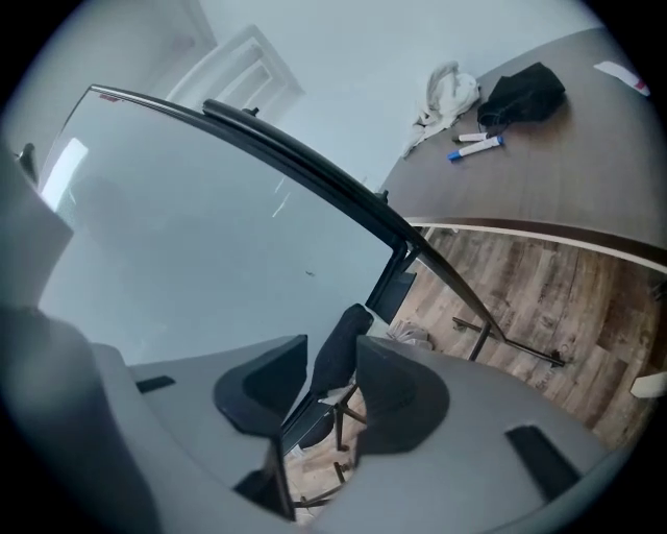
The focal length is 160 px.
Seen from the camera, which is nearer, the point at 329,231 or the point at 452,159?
the point at 329,231

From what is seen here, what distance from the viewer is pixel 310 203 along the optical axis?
170 mm

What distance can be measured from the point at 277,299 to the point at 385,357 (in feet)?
0.441

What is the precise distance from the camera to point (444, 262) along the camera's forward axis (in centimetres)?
22.3

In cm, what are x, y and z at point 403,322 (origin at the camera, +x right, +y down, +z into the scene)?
(44.9, 39.2, 92.8)

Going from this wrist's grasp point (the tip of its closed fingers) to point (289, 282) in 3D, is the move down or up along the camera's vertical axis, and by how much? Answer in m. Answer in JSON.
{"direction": "up", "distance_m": 0.030}

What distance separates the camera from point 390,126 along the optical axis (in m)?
0.916

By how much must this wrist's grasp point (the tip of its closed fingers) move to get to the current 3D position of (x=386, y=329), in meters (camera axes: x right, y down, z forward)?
(0.060, 0.015, 0.042)

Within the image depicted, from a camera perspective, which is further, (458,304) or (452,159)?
(458,304)

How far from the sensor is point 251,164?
0.147m

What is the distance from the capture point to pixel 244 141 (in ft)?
0.445

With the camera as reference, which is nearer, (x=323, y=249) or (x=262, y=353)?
(x=262, y=353)

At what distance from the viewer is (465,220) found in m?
0.220

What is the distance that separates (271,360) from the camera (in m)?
0.065

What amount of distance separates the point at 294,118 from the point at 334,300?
151.9 centimetres

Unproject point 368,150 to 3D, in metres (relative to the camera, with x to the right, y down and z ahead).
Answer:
(0.273, -0.889, 1.087)

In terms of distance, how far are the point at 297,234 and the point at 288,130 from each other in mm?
1436

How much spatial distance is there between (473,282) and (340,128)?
4.710 ft

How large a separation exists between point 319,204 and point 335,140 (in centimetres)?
128.7

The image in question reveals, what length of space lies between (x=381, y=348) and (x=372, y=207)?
152 mm

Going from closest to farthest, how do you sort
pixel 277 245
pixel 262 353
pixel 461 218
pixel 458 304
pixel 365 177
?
pixel 262 353 → pixel 277 245 → pixel 461 218 → pixel 458 304 → pixel 365 177

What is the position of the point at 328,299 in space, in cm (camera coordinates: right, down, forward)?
(-0.6, 4.6, 18.6)

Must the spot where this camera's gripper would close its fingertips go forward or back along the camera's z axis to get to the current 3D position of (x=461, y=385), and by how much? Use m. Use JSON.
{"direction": "back", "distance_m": 0.068}

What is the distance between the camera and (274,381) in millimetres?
65

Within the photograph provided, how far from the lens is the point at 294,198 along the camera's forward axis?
16.5 centimetres

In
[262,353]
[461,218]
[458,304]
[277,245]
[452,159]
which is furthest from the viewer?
[458,304]

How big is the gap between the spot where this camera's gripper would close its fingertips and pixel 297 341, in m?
0.022
